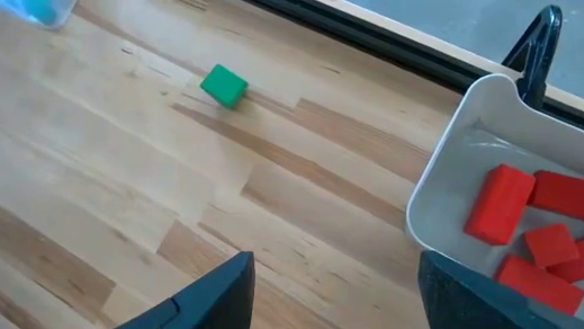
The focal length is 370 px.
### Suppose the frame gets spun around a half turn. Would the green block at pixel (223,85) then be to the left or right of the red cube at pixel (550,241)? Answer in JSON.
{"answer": "right"}

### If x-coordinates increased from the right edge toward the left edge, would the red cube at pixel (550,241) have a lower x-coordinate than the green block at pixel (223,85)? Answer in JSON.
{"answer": "yes"}

